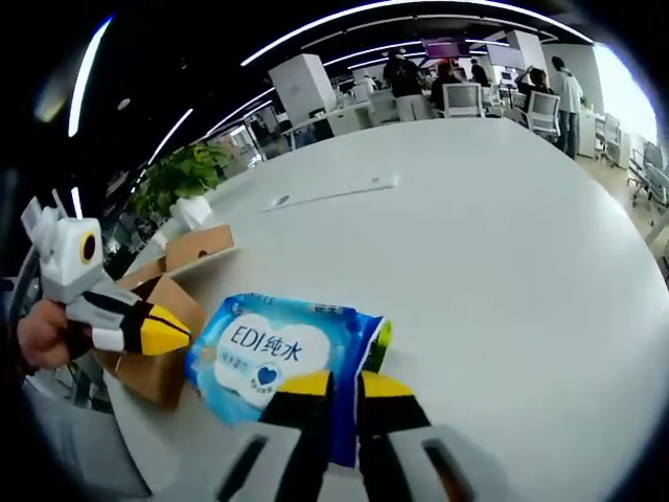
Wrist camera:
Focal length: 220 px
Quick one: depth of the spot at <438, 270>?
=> 20 cm
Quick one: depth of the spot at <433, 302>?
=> 17 cm
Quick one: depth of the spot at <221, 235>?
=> 33 cm
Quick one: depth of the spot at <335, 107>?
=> 422 cm
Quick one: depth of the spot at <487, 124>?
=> 49 cm
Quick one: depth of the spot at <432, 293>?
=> 18 cm
